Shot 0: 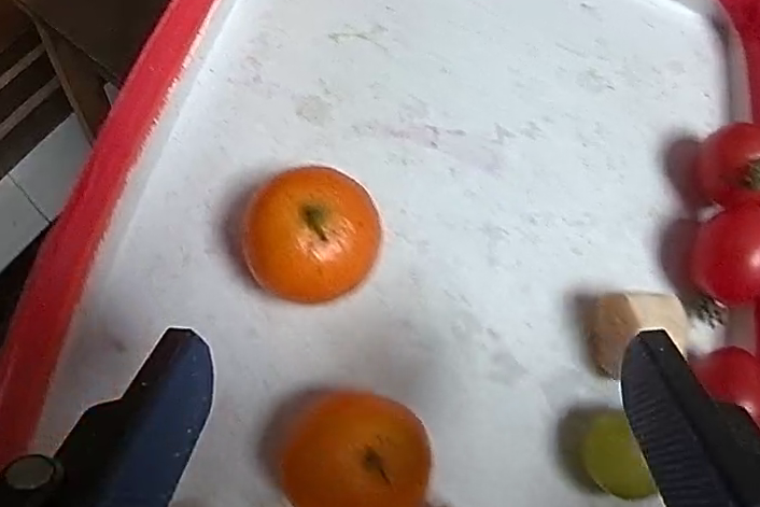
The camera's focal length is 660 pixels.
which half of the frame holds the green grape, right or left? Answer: Right
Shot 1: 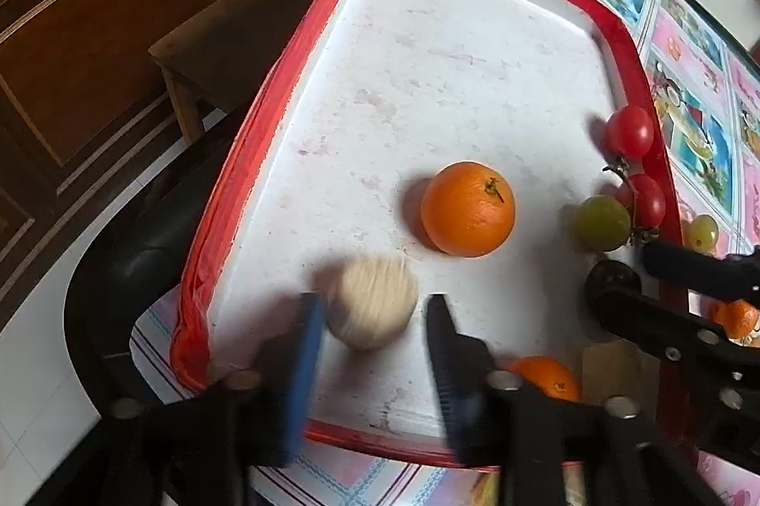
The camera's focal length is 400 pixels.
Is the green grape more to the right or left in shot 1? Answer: Right
